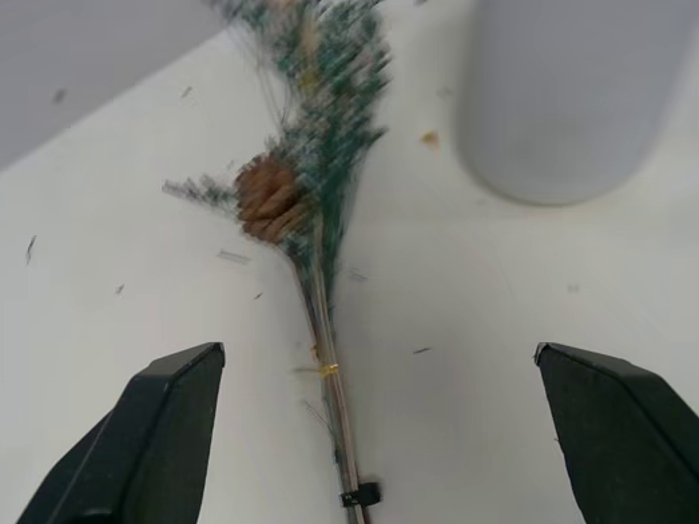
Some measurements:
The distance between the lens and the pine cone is 21.5 cm.
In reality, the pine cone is 2.6 cm wide.
